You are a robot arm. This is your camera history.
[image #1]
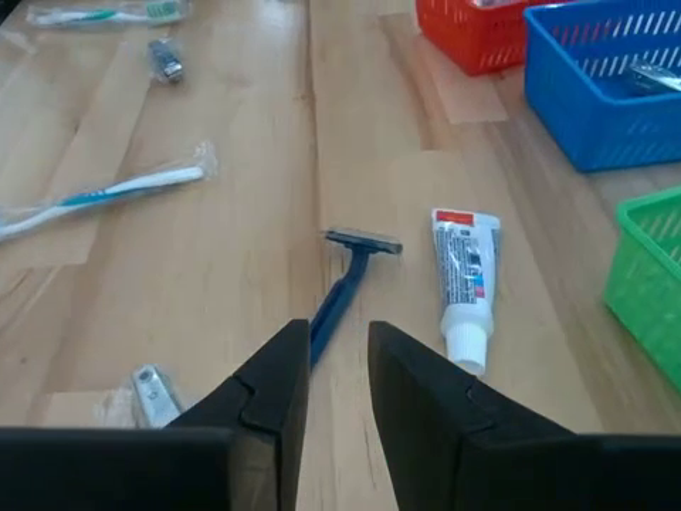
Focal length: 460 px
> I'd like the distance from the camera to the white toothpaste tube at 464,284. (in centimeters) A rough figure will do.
22
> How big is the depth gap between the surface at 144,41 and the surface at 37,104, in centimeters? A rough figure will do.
6
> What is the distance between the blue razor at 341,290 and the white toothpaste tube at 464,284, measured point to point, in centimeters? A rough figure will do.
6
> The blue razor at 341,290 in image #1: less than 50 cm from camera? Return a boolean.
True
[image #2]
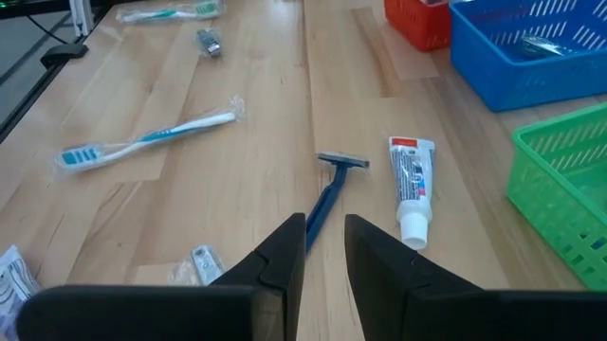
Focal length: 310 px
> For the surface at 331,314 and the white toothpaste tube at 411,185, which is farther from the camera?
white toothpaste tube at 411,185
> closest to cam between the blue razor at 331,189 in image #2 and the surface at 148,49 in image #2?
blue razor at 331,189 in image #2
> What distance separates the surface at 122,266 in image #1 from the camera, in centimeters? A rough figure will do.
25
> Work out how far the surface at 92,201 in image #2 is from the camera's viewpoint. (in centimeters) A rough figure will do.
26
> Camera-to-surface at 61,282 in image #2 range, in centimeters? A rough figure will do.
22
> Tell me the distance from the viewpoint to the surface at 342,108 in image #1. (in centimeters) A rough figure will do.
35
